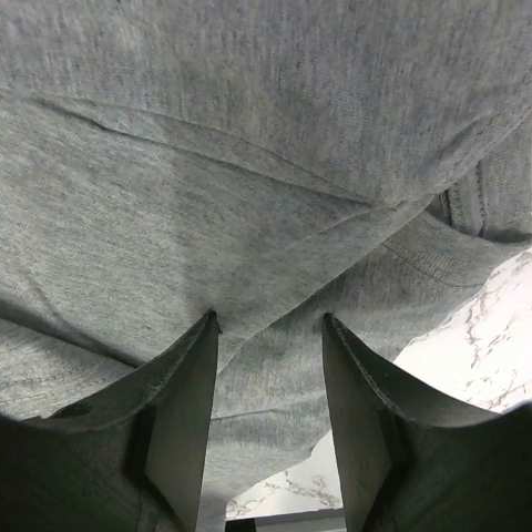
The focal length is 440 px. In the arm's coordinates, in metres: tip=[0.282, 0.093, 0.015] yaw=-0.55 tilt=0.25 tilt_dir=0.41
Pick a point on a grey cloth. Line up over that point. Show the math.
Grey cloth: pixel (144, 165)
Where the gripper would land: (268, 327)
Error right in the image ≈ -0.031 m
Error up in the image ≈ 0.061 m
Image right, in the arm's axes = (cos(yaw), sin(yaw)) = (cos(-0.55), sin(-0.55)) = (0.853, -0.523)
Image up, in the arm's axes = (-sin(yaw), cos(yaw)) = (0.523, 0.853)
Move = error right · image right + error up · image up = -0.031 · (0.853, -0.523) + 0.061 · (0.523, 0.853) = (0.005, 0.068) m
Goal = tip + move = (0.282, 0.093) + (0.005, 0.068) = (0.287, 0.161) m
Length of the move = √(0.005² + 0.068²) = 0.068 m
Already lined up (within 0.02 m)? 0.068 ≥ 0.02, so no
